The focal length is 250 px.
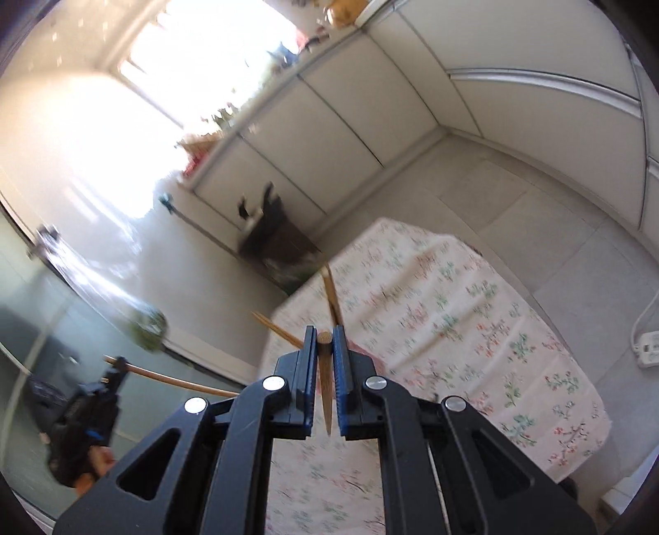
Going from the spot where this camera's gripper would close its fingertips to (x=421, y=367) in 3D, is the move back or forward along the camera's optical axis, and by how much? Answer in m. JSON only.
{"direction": "forward", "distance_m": 0.226}

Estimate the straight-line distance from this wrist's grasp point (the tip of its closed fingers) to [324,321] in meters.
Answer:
0.456

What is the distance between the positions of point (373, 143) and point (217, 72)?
1229mm

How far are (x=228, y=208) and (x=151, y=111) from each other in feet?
3.775

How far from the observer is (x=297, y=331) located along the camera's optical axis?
2.060 feet

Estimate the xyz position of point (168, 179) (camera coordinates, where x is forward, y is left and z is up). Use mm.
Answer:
(1080, 819, 486)

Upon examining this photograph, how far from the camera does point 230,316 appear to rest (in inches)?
36.34

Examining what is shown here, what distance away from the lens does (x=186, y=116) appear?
1.412 m

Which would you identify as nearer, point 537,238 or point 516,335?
point 516,335

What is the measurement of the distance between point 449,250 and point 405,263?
9.5 cm

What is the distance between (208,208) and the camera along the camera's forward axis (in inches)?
48.91

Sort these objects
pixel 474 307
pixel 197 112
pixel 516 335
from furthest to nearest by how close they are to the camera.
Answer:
1. pixel 197 112
2. pixel 474 307
3. pixel 516 335

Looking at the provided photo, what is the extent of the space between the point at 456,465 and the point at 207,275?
104.2 centimetres

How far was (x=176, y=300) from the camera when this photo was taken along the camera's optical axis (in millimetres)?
755

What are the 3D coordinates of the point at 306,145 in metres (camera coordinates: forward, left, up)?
(1.124, 0.091, 0.616)

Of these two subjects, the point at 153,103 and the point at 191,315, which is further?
the point at 153,103

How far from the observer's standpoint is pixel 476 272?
1.219 ft

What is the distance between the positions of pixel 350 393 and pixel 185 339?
0.654 metres

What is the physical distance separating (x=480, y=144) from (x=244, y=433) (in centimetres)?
129.8

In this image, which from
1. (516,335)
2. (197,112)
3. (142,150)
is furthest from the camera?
(197,112)

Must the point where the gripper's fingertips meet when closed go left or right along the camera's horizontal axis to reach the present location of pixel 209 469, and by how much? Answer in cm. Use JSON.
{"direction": "left", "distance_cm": 3.5}

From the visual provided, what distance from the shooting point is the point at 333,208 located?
4.463ft

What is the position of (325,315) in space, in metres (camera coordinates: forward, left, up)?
(0.591, 0.000, -0.101)

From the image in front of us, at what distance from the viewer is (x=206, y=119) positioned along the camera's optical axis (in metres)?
1.436

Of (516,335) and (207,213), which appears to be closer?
(516,335)

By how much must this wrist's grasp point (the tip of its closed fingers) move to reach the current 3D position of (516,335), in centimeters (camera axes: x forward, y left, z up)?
(13.8, -26.1, -5.1)

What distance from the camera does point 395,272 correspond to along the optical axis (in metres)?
0.501
